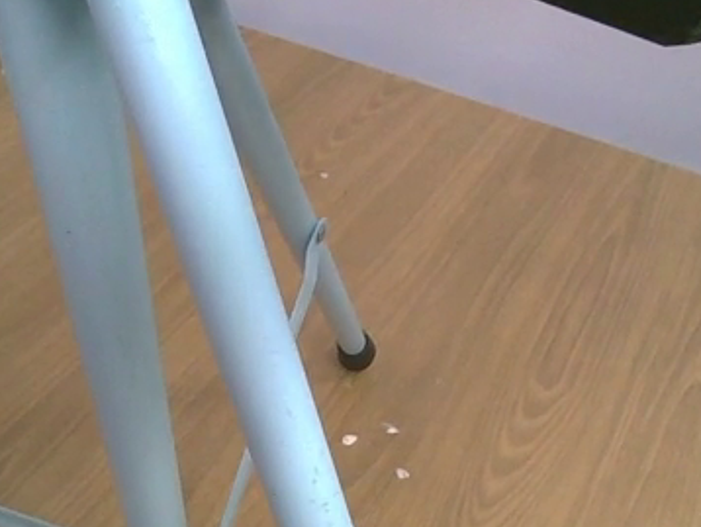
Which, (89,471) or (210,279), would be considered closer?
(210,279)

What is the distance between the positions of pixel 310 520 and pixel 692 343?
0.39m

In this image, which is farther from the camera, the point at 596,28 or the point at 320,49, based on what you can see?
the point at 320,49

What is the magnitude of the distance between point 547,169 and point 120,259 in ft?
1.56

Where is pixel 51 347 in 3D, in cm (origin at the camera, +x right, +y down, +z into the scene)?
(-15.9, 4.5, 40.1)

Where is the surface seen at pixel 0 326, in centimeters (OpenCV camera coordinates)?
(-18.9, 3.4, 40.9)

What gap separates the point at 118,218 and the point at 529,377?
12.64 inches

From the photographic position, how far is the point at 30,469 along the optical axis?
0.34 m

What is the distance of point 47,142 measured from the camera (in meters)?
0.12

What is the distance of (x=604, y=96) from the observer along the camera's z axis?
2.087 feet

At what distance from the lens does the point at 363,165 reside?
55.2cm

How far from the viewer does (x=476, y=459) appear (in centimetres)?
36.9

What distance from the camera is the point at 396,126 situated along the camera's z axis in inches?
23.41

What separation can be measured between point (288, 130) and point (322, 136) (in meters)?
0.03

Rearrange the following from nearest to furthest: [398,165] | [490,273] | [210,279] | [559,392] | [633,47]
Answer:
[210,279] → [559,392] → [490,273] → [398,165] → [633,47]

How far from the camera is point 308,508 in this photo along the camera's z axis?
107 millimetres

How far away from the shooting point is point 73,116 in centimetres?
12.0

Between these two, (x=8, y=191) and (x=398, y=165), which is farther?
(x=398, y=165)

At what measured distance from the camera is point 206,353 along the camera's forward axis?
1.331ft

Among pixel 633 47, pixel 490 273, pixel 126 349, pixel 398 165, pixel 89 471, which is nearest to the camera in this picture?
pixel 126 349

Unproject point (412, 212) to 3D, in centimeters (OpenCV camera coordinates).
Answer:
(4.0, -3.2, 51.5)

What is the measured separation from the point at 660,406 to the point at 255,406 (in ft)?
1.17

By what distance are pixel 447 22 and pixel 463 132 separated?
0.12 meters
